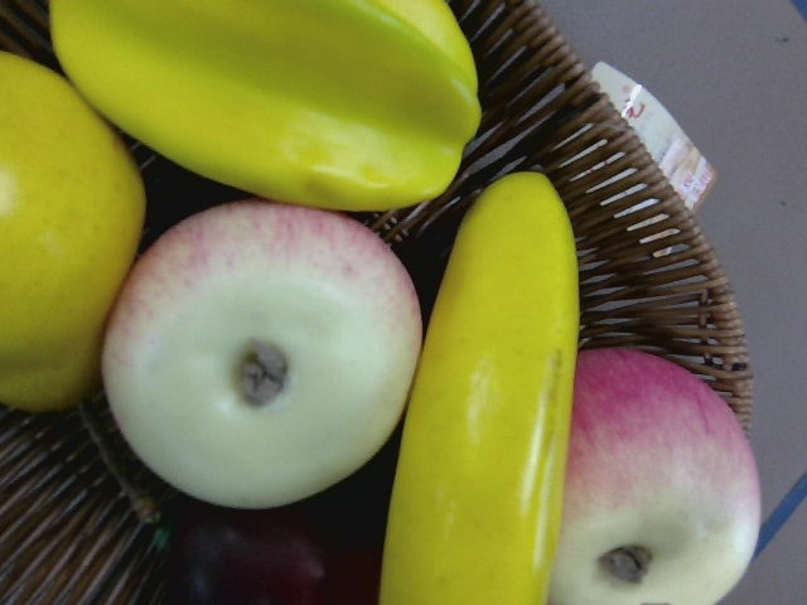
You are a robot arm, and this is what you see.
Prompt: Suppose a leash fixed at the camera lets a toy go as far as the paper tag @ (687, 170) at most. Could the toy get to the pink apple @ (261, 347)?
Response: yes

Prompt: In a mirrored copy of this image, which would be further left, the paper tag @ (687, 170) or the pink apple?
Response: the paper tag

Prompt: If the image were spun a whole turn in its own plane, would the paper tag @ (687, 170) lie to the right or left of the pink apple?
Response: right

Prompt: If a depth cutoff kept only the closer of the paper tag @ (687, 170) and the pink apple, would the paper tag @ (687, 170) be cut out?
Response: yes

